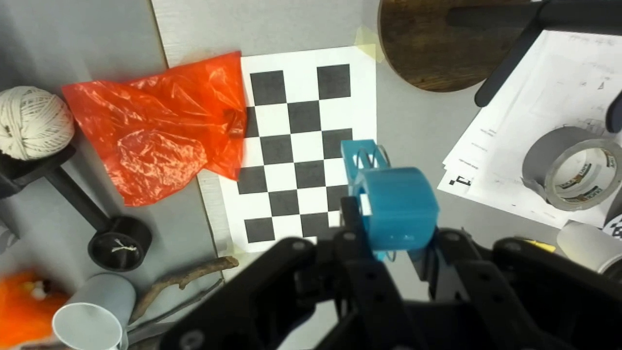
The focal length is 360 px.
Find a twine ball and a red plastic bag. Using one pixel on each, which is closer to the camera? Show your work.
Twine ball: pixel (35, 114), depth ≈ 37.1 cm
Red plastic bag: pixel (163, 120), depth ≈ 42.0 cm
Compare the depths: 37.1 < 42.0
Closer: twine ball
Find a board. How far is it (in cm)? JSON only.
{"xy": [309, 88], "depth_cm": 43.6}
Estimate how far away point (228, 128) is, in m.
0.437
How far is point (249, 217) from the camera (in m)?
0.506
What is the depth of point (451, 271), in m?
0.106
